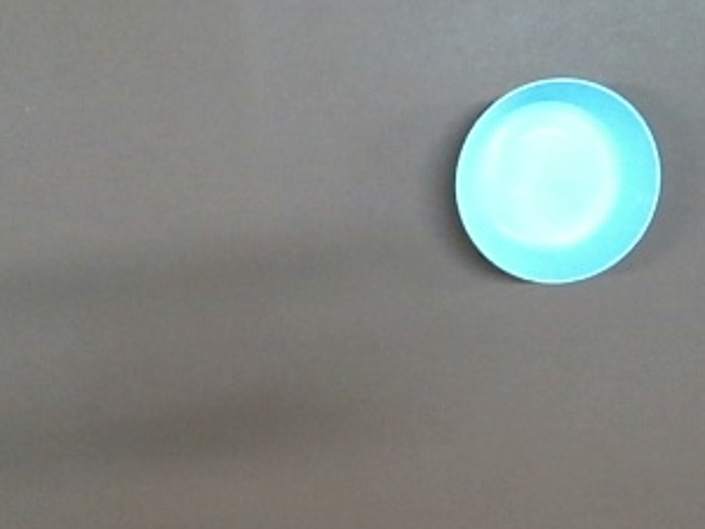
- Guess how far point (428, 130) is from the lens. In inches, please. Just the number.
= 22.7
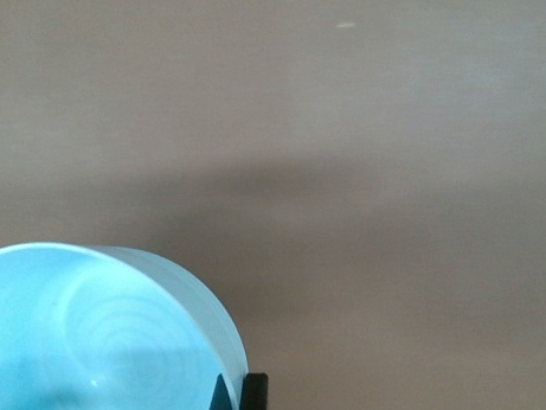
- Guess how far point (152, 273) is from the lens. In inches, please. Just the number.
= 5.9
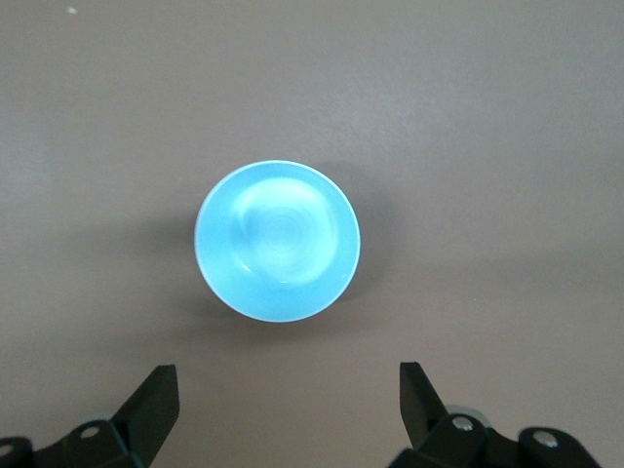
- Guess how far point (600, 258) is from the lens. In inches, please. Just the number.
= 12.7
